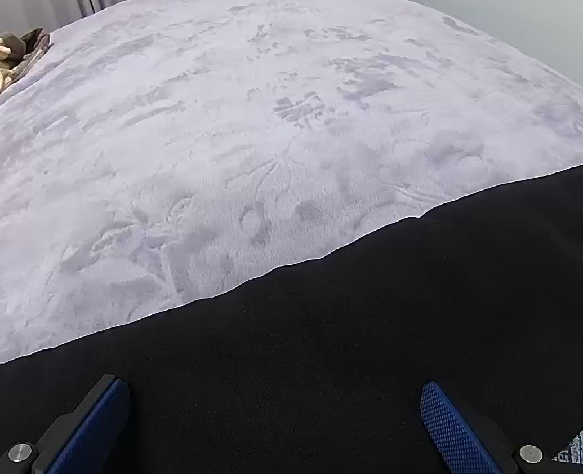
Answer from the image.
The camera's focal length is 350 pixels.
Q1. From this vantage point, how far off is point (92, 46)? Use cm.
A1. 53.3

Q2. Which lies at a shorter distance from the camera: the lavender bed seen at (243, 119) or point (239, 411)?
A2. point (239, 411)

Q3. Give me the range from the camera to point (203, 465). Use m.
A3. 0.083

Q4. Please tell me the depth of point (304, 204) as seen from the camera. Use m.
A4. 0.161

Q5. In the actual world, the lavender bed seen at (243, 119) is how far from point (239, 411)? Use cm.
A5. 18.4

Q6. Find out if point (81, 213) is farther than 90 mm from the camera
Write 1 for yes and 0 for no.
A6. 1

